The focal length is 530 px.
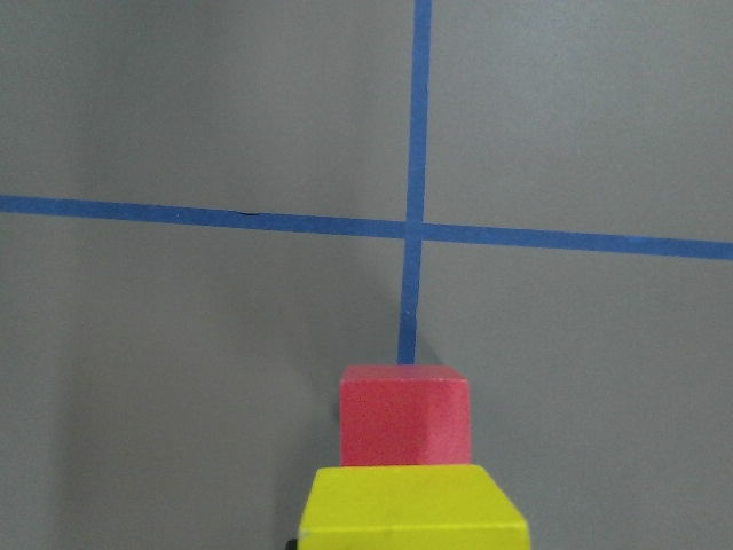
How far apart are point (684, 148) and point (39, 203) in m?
0.373

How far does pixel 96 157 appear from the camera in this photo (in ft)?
1.015

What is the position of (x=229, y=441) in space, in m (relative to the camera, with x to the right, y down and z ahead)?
(-0.078, 0.093, 0.302)

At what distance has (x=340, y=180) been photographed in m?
0.306

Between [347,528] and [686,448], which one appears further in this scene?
[686,448]

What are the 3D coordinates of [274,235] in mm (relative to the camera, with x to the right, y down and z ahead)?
(-53, -24, 306)

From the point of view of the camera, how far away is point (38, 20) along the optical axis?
313mm

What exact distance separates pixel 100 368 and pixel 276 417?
0.105m

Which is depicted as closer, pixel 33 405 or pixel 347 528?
pixel 347 528

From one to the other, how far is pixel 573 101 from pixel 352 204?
14.0cm

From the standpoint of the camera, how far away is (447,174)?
0.305 m

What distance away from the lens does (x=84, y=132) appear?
1.017ft

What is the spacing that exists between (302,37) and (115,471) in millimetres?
272

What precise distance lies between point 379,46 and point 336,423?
0.218m

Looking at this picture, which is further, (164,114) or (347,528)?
(164,114)

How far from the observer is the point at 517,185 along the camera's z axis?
30.4 cm

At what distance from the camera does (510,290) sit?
0.991 feet

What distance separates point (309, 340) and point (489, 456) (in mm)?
120

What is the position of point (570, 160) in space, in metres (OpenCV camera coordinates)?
(0.117, -0.066, 0.304)

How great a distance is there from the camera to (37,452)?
11.94 inches

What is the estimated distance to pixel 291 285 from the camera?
304mm
